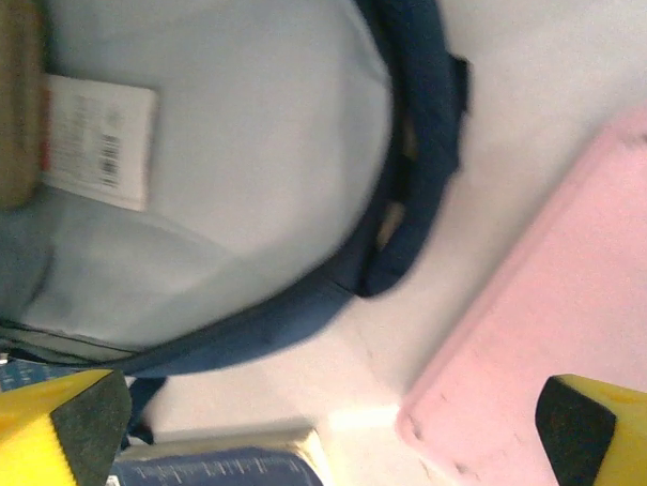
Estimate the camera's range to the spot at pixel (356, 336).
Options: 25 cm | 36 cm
25 cm
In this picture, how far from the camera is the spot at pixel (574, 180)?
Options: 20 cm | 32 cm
20 cm
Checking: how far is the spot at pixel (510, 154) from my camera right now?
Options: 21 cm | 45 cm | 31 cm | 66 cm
21 cm
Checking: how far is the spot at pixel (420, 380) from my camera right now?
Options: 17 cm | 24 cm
24 cm
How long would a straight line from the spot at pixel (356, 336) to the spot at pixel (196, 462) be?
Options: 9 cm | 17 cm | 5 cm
17 cm
